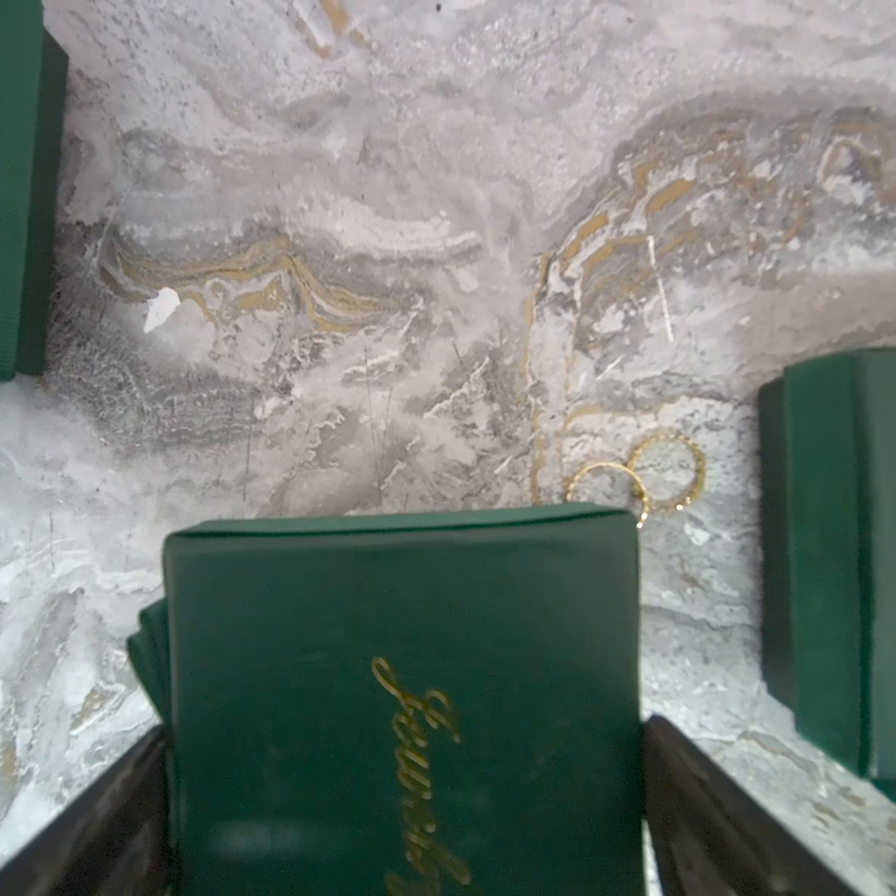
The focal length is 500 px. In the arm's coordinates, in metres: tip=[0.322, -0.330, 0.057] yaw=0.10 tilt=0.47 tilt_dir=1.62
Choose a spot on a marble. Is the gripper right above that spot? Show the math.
Marble: at (446, 244)
Spot straight below the gripper: (410, 742)
Error right in the image ~ 0.010 m
Error up in the image ~ 0.103 m
Image right, in the arm's axes = (cos(yaw), sin(yaw)) = (cos(0.10), sin(0.10)) = (0.995, 0.100)
Image up, in the arm's axes = (-sin(yaw), cos(yaw)) = (-0.100, 0.995)
Move = error right * image right + error up * image up = 0.010 * (0.995, 0.100) + 0.103 * (-0.100, 0.995) = (0.000, 0.103) m
Target = tip + move = (0.322, -0.330) + (0.000, 0.103) = (0.322, -0.227) m
Length of the move = sqrt(0.000**2 + 0.103**2) = 0.103 m
Lined up (within 0.02 m)? 0.103 >= 0.02, so no
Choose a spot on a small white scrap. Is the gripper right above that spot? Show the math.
Small white scrap: at (162, 306)
Spot straight below the gripper: (410, 742)
Error right in the image ~ -0.065 m
Error up in the image ~ 0.089 m
Image right, in the arm's axes = (cos(yaw), sin(yaw)) = (cos(0.10), sin(0.10)) = (0.995, 0.100)
Image up, in the arm's axes = (-sin(yaw), cos(yaw)) = (-0.100, 0.995)
Move = error right * image right + error up * image up = -0.065 * (0.995, 0.100) + 0.089 * (-0.100, 0.995) = (-0.074, 0.082) m
Target = tip + move = (0.322, -0.330) + (-0.074, 0.082) = (0.248, -0.248) m
Length of the move = sqrt((-0.074)**2 + 0.082**2) = 0.110 m
Lined up (within 0.02 m)? 0.110 >= 0.02, so no
